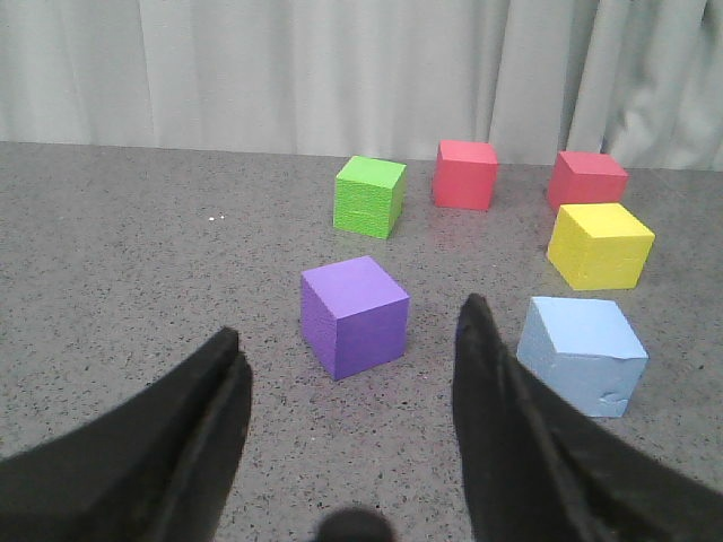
1. Point to a purple cube, then give the depth in cm.
353,315, 37.7 cm
